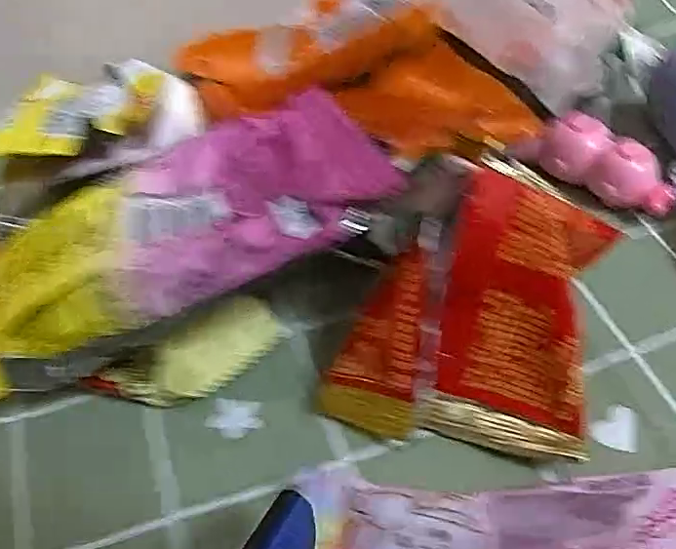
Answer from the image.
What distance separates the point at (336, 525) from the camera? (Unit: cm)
14.0 cm
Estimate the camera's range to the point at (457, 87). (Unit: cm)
16.4 cm
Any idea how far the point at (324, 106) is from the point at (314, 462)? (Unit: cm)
9.6 cm
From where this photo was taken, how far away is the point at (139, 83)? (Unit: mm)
223 mm
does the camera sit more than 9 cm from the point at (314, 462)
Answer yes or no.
Yes
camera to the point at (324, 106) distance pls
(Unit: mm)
162 mm
